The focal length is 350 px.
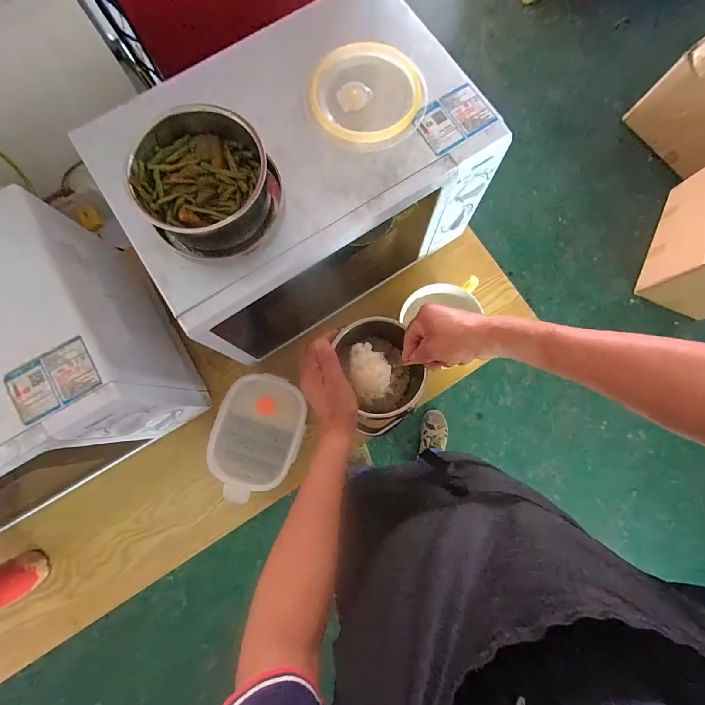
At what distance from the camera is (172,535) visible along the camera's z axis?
64.4cm

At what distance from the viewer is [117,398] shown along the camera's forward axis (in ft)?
1.316

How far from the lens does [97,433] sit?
445mm

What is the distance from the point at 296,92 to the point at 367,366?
37.8cm

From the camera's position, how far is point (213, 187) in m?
0.376

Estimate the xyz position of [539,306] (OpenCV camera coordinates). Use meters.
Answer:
(0.870, -0.216, 1.622)

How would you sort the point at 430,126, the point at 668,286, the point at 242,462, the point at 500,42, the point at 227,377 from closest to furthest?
the point at 430,126 → the point at 242,462 → the point at 227,377 → the point at 668,286 → the point at 500,42

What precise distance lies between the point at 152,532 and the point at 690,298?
200.3 cm

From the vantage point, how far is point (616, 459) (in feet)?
4.851

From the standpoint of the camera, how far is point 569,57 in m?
1.758

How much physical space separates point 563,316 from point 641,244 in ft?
1.524

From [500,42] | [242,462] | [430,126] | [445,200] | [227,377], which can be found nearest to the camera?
[430,126]

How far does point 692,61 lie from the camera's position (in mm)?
1333

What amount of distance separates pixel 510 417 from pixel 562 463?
1.120 ft

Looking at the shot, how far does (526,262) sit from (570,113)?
2.762 feet

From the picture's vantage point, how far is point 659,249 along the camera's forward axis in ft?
5.040

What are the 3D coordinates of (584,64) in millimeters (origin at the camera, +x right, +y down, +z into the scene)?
(1157, -1440, 1744)

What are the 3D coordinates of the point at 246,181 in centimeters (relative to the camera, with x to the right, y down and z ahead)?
(-11.8, -19.0, 38.7)

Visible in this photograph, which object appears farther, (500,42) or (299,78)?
(500,42)

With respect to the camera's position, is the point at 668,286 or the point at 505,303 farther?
the point at 668,286

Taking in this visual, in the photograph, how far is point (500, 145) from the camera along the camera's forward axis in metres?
0.457

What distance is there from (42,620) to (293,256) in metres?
0.829

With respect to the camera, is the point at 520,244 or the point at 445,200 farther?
the point at 520,244
